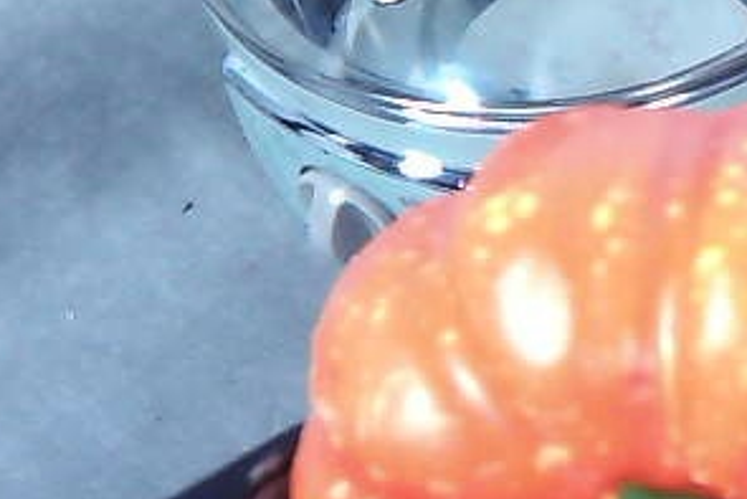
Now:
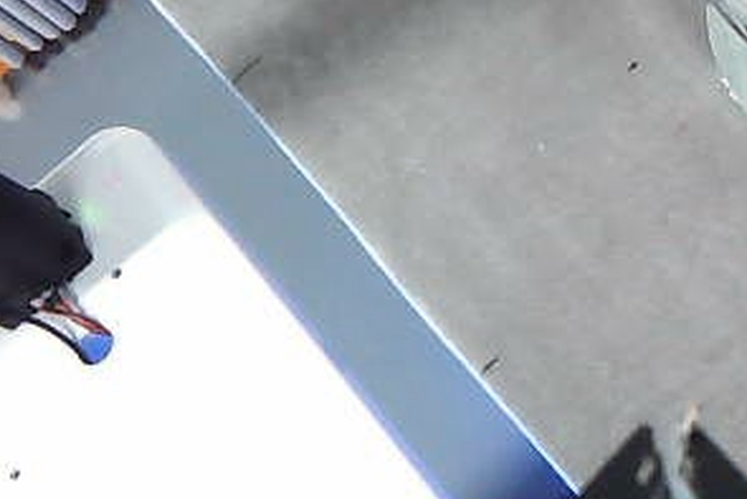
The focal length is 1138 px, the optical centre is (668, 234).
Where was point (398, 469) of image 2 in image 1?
out of view
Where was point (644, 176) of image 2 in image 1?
[205, 331]
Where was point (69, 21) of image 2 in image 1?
out of view
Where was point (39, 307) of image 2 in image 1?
out of view
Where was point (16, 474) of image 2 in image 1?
out of view
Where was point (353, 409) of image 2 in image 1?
out of view
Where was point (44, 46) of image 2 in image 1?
out of view
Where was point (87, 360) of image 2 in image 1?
out of view
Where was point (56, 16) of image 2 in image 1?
out of view
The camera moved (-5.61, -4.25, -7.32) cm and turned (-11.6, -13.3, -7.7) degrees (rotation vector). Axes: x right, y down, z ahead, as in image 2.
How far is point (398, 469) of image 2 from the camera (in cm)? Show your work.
Match in image 1: out of view, so can't triangulate
Depth by eye ~ 49.7 cm
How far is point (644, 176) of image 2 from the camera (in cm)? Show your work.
Match in image 1: (205, 331)
Lens distortion: small
Without the rotation = (205, 331) rotated by (11.6, 13.3, 7.7) degrees = (496, 58)
Disparity in x = 496 - 644 = -148 px
Pixels from centre = 496 - 668 = -172 px
Depth = (focal length * move right - pixels from centre * move ahead) / disparity = (1138 * (-5.61) - (-172) * (-7.32)) / (-148) = (-6384.18 - 1259.04) / (-148) = -7643.22 / (-148) = 51.6 cm
